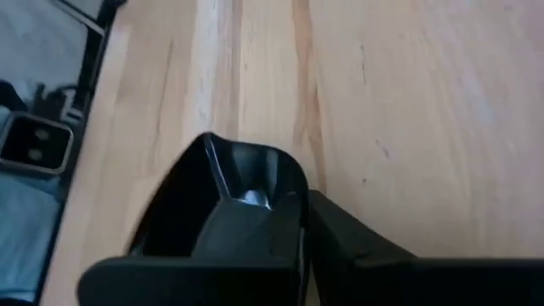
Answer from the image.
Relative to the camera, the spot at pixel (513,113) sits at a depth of 84 millimeters.
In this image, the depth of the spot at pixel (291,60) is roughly 140 millimeters.
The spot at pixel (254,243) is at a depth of 65 millimeters.
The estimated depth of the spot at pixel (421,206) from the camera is 90 millimeters.
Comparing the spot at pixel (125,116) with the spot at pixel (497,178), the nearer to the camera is the spot at pixel (497,178).
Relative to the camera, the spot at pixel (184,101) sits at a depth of 180 millimeters.
